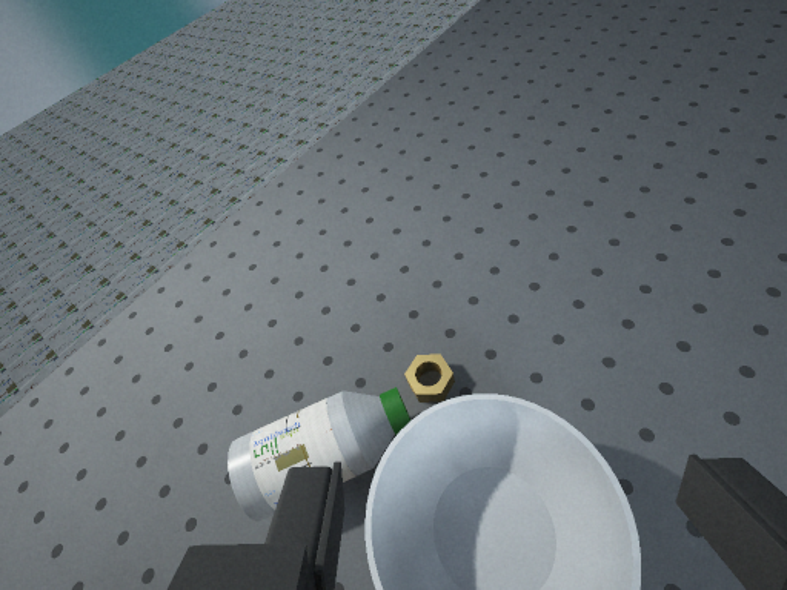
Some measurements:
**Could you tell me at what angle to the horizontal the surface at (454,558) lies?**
0°

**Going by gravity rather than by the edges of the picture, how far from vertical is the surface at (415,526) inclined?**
46°

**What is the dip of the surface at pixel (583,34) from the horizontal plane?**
0°

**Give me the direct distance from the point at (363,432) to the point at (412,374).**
3 in

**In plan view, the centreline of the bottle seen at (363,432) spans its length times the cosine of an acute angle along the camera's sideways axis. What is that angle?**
21°

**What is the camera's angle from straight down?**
38°

